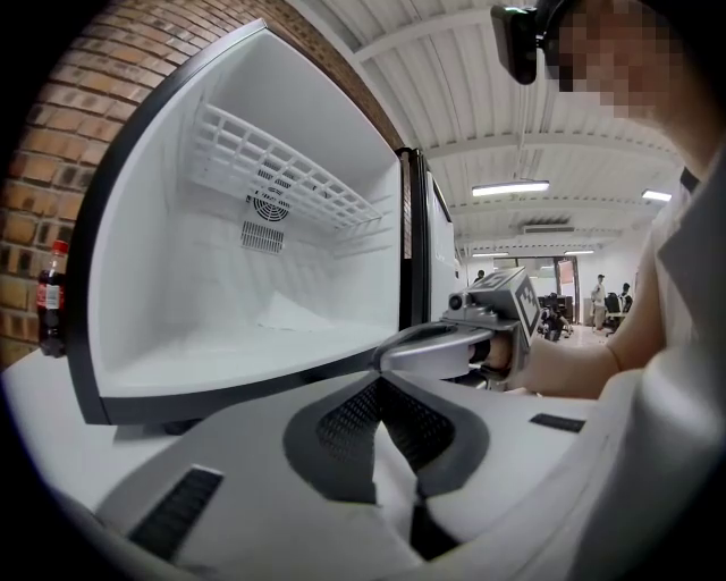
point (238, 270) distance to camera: 10 inches
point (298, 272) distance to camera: 14 inches
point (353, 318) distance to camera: 15 inches
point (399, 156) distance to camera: 14 inches
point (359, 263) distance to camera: 16 inches
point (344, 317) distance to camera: 16 inches
